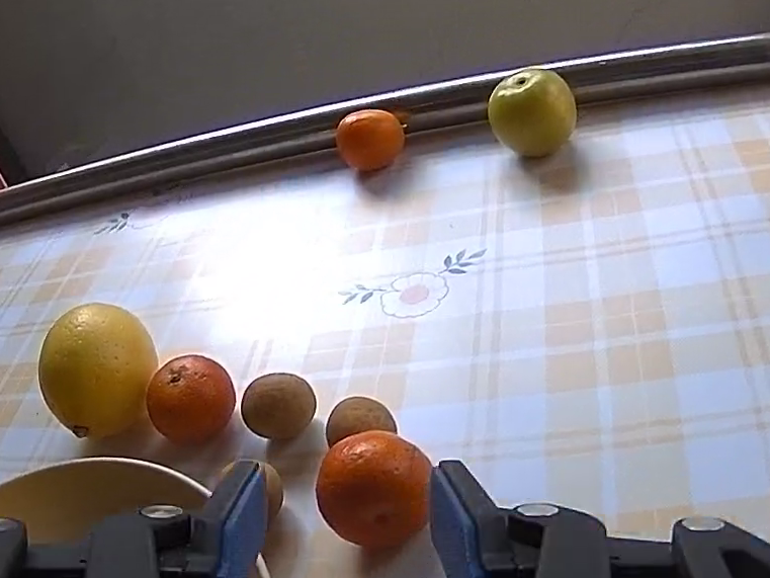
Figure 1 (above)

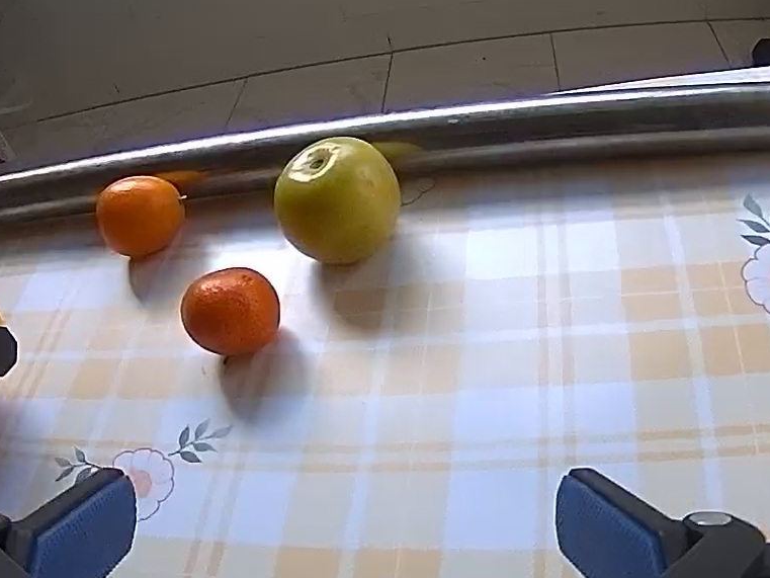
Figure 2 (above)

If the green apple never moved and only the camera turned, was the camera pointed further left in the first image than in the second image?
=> yes
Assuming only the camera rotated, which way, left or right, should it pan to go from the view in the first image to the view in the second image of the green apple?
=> right
